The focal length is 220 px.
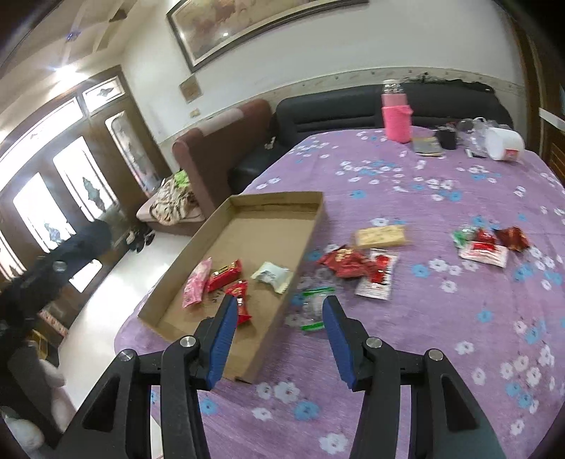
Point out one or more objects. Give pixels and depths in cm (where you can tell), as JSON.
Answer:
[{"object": "shallow cardboard tray", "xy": [261, 230], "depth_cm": 38.5}, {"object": "beige cracker pack", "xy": [383, 236], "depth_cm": 27.9}, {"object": "clear green-edged packet", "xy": [313, 304]}]

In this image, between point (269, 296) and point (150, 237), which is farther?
point (150, 237)

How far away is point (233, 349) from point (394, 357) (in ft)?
0.689

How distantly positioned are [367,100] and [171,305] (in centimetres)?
158.1

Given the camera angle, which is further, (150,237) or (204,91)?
(150,237)

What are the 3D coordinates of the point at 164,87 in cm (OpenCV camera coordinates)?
(-147.9, -202.2, 196.0)

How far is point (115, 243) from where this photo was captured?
2.408 m

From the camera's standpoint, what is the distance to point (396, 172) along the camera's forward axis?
1.305ft

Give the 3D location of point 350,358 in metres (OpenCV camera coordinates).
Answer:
(0.027, 0.043, 0.070)

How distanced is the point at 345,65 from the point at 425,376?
6.161 ft

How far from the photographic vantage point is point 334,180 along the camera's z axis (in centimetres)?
44.7

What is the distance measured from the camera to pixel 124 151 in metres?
2.302

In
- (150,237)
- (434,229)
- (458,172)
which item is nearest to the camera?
(434,229)

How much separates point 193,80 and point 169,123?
87.1 cm

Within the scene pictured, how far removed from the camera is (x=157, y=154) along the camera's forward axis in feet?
9.125

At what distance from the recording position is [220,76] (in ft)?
5.440

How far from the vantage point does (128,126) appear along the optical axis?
223.9cm

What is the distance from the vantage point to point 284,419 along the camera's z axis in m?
0.155
